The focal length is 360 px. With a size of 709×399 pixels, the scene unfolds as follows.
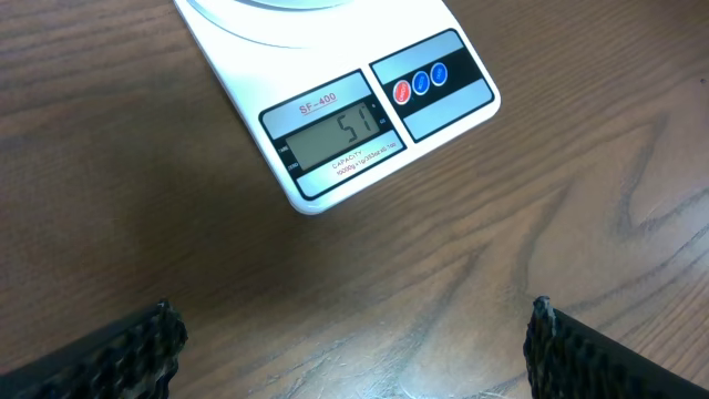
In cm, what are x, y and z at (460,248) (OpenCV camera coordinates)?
(6.1, 2.9, 21.3)

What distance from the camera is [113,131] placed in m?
0.198

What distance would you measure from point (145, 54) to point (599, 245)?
30.6 cm

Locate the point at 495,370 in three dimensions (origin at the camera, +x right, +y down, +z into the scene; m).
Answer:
(0.076, 0.094, 0.196)

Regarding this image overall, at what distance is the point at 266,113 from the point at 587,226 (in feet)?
0.694

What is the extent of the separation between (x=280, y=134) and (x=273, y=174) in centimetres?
2.5

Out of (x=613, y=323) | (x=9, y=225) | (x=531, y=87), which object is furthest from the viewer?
(x=531, y=87)

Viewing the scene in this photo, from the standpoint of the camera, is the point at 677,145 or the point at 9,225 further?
the point at 677,145

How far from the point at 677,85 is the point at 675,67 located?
1.8 centimetres

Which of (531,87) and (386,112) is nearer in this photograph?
(386,112)

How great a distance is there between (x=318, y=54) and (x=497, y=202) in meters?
0.141

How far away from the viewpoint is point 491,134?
0.238 m

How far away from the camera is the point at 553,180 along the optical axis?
236 millimetres

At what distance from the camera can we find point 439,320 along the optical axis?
199 mm

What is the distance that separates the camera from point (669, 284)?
0.229 meters

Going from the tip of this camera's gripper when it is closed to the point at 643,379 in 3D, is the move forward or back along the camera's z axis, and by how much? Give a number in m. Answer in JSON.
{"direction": "back", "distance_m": 0.035}

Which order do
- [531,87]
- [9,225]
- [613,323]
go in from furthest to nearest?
1. [531,87]
2. [613,323]
3. [9,225]

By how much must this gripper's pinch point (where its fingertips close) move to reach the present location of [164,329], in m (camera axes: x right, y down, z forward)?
(-0.047, -0.001, -0.006)

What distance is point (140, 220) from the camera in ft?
0.616

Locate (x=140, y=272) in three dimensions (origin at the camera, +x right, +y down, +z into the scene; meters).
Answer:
(-0.110, 0.036, 0.181)

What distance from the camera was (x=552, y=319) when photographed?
8.6 centimetres

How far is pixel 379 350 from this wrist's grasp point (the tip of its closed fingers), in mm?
106

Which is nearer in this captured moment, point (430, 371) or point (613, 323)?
point (430, 371)

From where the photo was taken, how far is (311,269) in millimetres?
195

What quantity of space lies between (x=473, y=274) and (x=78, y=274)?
0.209 meters

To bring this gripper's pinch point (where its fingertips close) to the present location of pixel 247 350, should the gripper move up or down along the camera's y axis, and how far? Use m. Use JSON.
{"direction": "down", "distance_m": 0.042}

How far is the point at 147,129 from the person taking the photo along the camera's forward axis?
0.201 m
